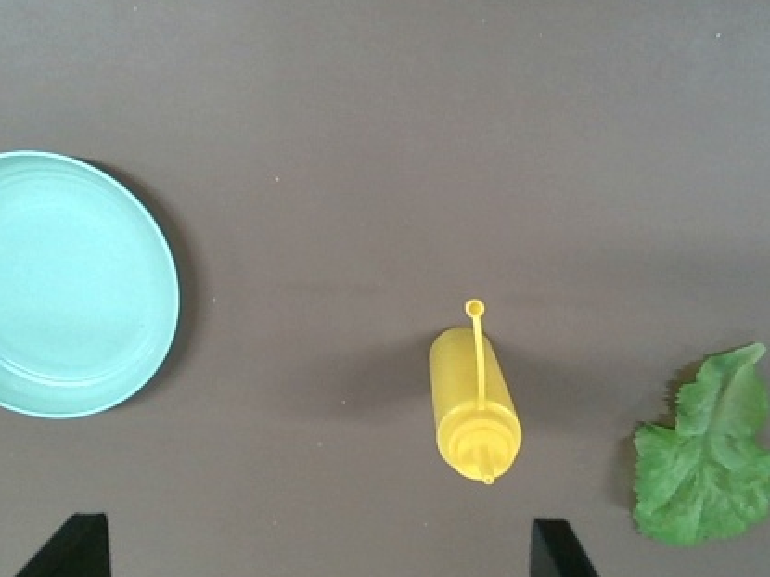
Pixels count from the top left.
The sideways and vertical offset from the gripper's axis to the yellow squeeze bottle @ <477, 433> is 69 mm right and 53 mm down.
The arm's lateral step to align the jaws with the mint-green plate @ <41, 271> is 232 mm left.
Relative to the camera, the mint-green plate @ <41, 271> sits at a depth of 531 mm.
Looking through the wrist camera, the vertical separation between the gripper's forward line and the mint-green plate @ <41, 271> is 18 mm up.
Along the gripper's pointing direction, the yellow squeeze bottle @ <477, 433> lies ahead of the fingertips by 221 mm.
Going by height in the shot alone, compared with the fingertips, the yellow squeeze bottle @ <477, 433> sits higher.
